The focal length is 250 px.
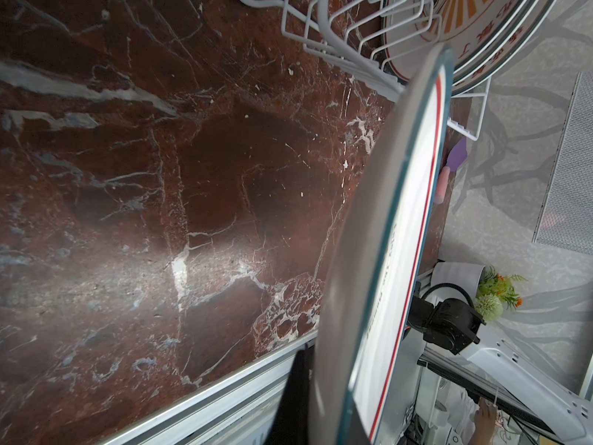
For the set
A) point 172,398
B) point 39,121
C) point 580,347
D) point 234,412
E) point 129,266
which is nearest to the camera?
point 39,121

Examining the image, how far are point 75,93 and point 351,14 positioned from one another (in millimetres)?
270

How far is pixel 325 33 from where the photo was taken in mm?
114

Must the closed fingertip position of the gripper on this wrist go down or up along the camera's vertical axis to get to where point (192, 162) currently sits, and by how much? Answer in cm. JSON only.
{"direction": "up", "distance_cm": 9.4}

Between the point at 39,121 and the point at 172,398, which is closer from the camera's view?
the point at 39,121

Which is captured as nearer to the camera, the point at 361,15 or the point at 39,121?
the point at 39,121

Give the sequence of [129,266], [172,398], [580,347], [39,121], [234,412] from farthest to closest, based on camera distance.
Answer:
[580,347] > [234,412] > [172,398] > [129,266] > [39,121]

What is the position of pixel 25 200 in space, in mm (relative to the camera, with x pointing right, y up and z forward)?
(-146, 11, 150)

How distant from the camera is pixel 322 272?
1.117 ft

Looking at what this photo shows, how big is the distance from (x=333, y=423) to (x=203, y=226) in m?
0.184

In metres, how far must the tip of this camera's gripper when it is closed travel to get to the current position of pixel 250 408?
0.263

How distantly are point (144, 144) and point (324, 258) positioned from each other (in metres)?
0.231

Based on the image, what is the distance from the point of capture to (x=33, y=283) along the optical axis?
159 mm

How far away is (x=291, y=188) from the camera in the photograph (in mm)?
273

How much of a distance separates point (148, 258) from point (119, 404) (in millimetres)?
108

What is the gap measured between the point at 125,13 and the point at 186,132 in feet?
0.221

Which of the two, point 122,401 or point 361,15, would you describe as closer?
point 122,401

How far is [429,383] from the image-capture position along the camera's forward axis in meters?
0.821

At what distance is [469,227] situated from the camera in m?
0.710

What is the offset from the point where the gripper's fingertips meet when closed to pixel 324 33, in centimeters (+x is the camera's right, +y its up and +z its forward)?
(0.6, 13.2, 2.0)

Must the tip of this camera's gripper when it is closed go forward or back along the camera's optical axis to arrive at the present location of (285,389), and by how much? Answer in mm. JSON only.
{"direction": "back", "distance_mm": 19}

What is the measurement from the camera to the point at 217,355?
10.03 inches

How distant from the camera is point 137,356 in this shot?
0.205m

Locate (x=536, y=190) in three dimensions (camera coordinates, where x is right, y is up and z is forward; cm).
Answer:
(62.7, 7.9, 59.6)

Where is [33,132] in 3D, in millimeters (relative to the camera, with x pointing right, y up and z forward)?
(-138, 45, 146)

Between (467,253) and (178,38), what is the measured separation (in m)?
0.834

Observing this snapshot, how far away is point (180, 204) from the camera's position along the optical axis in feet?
0.664
